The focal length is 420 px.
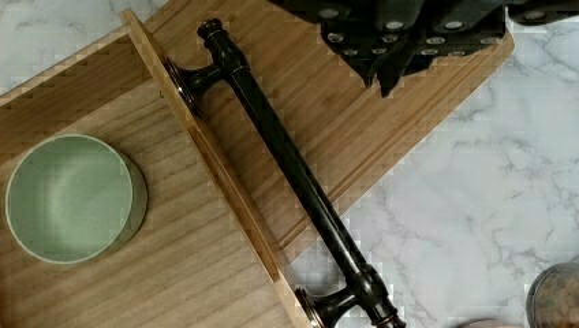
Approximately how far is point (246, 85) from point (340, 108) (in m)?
0.115

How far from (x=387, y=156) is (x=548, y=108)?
0.180 meters

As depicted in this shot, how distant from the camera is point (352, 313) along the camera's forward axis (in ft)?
1.362

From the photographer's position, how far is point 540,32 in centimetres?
45.9

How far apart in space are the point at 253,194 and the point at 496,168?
0.829ft

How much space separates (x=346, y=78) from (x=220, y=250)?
216 mm

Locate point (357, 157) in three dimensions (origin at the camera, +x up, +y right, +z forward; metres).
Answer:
(0.002, 0.063, 0.433)

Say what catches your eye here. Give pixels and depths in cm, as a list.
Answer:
- pale green bowl (67, 197): 41.5 cm
- long dark bar handle (294, 170): 35.4 cm

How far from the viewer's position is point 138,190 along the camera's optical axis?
38.3 cm

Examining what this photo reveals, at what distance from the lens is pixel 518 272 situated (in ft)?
1.386

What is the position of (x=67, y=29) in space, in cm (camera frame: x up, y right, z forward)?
(14.6, -25.6, 47.5)

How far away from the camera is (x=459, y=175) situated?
43.9 cm

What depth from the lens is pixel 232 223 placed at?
1.342ft

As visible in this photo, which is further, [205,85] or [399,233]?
[399,233]

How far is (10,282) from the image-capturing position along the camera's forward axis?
16.18 inches

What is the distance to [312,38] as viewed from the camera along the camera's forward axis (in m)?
0.448

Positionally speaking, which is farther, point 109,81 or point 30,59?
point 30,59

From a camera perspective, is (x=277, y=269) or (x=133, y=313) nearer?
(x=277, y=269)
